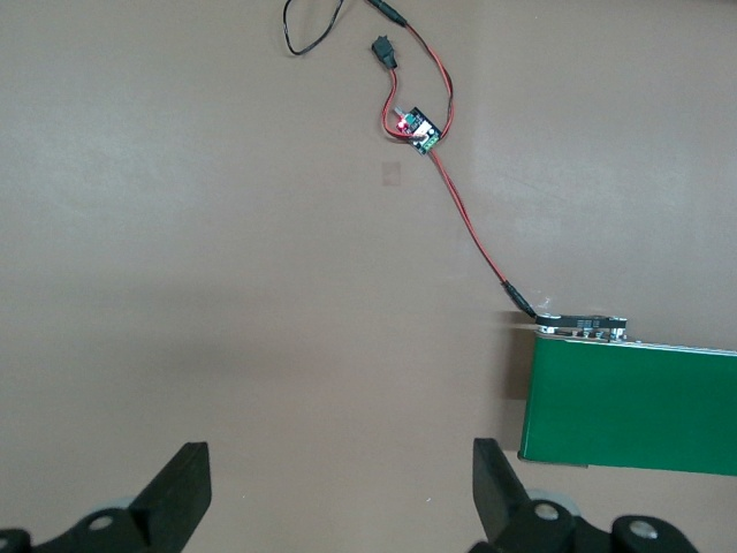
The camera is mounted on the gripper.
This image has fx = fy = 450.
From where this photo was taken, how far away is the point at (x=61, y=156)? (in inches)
21.6in
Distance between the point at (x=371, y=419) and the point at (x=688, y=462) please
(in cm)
38.5cm
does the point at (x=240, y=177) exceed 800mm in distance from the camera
No
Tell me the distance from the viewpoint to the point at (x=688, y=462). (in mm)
527mm
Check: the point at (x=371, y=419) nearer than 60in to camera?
Yes
